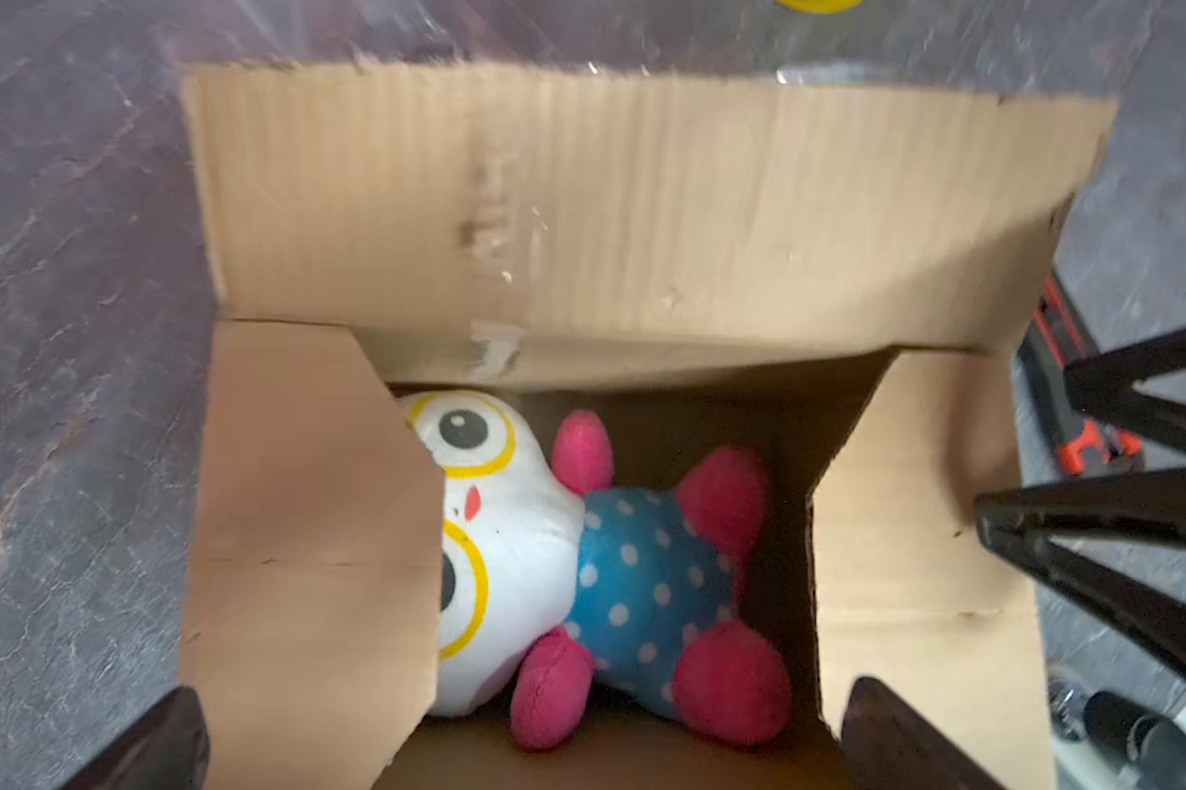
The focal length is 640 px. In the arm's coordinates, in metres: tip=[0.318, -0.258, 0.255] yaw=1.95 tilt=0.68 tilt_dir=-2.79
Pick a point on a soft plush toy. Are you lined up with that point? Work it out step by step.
Soft plush toy: at (568, 566)
Where the gripper would land if lowered straight down: (509, 592)
Offset right in the picture ~ 0.022 m
Offset up in the picture ~ 0.007 m
Picture right, in the arm's axes = (cos(yaw), sin(yaw)) = (cos(1.95), sin(1.95)) = (-0.370, 0.929)
Picture up, in the arm's axes = (-sin(yaw), cos(yaw)) = (-0.929, -0.370)
Move = offset right * picture right + offset up * picture up = 0.022 * (-0.370, 0.929) + 0.007 * (-0.929, -0.370) = (-0.015, 0.018) m
Goal = tip + move = (0.318, -0.258) + (-0.015, 0.018) = (0.303, -0.240) m
Length of the move = sqrt((-0.015)**2 + 0.018**2) = 0.023 m
Lined up (within 0.02 m)? 0.023 >= 0.02, so no
